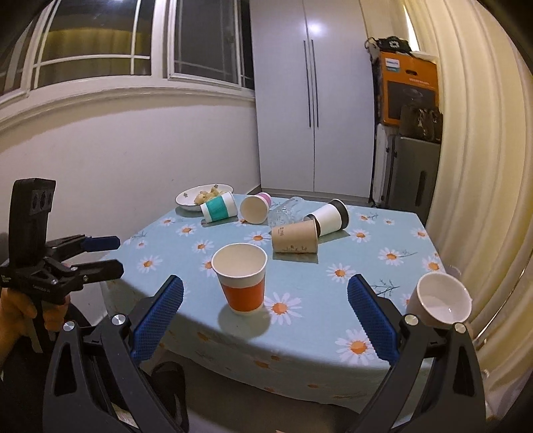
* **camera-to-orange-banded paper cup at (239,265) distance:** 0.293m
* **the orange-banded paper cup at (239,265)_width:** 0.061m
